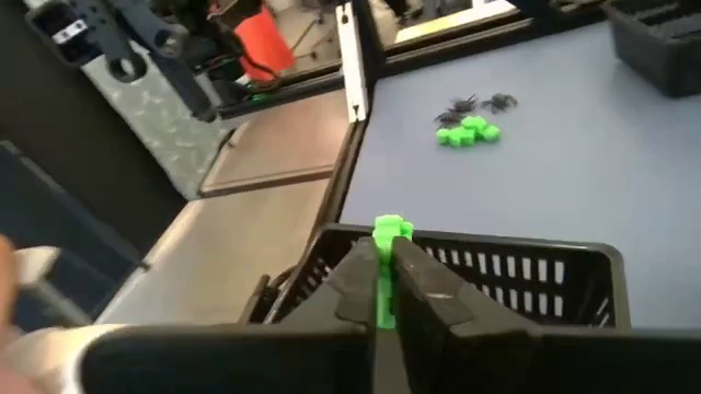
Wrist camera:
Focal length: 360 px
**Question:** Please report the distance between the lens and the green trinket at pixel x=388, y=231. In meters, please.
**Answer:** roughly 0.108 meters

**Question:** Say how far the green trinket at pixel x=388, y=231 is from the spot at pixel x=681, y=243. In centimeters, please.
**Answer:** roughly 19.2 centimeters

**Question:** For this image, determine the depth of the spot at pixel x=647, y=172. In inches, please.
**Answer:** roughly 9.2 inches

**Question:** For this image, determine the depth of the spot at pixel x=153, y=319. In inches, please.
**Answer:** roughly 59.5 inches

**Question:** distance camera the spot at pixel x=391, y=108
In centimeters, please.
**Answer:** roughly 42.4 centimeters

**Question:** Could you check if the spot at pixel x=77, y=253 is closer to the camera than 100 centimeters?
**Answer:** no

